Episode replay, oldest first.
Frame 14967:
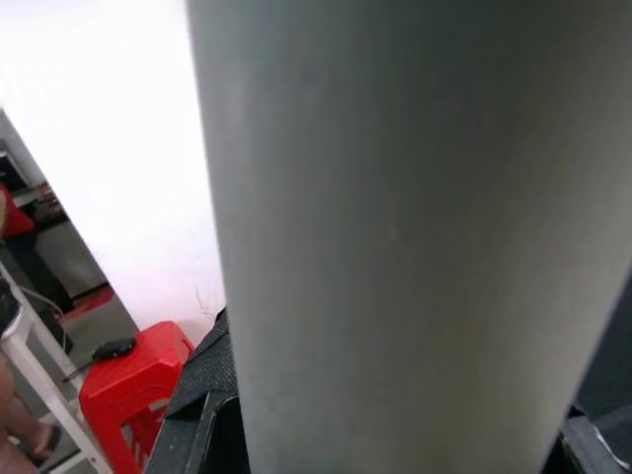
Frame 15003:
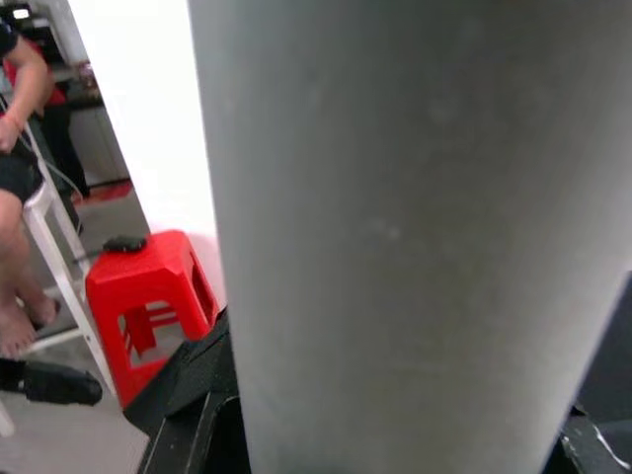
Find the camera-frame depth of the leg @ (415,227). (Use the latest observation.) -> Maybe 4.3 centimetres.
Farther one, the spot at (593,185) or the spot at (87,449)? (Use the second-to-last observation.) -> The spot at (87,449) is farther.
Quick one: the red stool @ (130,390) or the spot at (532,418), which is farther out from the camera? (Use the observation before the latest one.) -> The farther one is the red stool @ (130,390).
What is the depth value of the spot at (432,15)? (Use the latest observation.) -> The spot at (432,15) sits about 3.6 centimetres away.
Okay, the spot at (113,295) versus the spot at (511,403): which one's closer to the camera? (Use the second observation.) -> The spot at (511,403) is in front.
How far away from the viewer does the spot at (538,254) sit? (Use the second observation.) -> That's 4.5 centimetres.
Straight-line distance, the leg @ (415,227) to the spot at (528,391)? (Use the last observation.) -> The distance is about 3.0 centimetres.
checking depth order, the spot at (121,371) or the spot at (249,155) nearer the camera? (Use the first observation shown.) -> The spot at (249,155) is the nearer one.
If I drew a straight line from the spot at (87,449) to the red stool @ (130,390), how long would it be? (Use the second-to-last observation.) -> ~30.2 centimetres
